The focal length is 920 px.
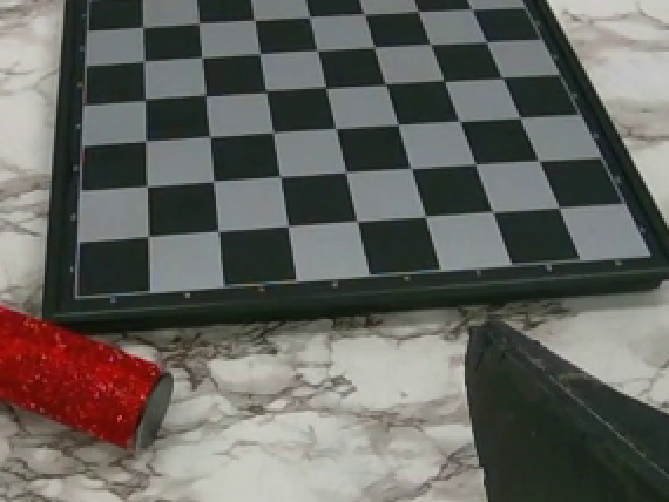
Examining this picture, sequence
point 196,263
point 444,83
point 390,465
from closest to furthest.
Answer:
point 390,465 < point 196,263 < point 444,83

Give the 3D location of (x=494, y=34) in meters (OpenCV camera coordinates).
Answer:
(0.100, -0.137, 0.589)

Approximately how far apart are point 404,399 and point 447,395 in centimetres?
2.0

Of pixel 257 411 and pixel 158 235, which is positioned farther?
pixel 158 235

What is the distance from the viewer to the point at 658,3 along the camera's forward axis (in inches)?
26.00

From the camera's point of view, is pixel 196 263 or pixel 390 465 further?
pixel 196 263

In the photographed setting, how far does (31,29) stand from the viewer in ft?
1.977

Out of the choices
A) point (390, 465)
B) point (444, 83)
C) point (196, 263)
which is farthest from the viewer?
point (444, 83)

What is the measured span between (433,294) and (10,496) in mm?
215

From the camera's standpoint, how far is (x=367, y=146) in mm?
514

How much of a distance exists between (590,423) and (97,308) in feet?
1.169

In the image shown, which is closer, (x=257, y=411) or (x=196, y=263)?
(x=257, y=411)

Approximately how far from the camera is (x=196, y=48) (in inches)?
22.22

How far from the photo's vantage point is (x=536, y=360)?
0.124 meters

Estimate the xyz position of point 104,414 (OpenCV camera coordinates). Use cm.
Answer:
(-9.7, 6.9, 38.3)

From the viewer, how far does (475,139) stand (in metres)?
0.522

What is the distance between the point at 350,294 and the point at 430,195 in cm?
8.0

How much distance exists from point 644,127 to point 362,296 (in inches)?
9.17

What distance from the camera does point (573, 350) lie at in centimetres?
45.8

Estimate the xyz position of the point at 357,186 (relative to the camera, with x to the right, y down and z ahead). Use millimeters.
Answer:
(12, -34, 493)

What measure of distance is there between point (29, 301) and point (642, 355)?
30.2 cm

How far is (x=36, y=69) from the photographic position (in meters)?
0.575

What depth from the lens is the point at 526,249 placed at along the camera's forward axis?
471 millimetres
